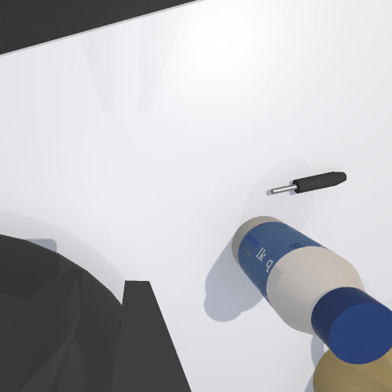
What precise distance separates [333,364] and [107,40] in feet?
0.99

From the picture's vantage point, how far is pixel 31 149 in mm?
190

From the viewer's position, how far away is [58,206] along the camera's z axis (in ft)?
0.67

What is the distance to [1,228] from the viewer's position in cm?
19.7

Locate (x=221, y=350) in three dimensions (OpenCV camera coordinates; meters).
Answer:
(0.019, 0.129, 0.254)

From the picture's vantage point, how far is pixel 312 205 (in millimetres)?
242

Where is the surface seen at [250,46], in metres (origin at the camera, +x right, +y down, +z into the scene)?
(0.034, -0.101, 0.209)

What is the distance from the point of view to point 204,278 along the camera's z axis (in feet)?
0.78

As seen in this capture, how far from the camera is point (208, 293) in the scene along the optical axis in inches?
9.49

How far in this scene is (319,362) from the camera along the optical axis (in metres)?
0.27

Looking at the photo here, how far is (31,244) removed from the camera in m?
0.18

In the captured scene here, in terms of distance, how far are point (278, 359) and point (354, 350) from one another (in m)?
0.14

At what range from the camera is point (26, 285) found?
0.658ft

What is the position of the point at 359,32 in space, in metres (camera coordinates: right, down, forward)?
(0.106, -0.111, 0.222)
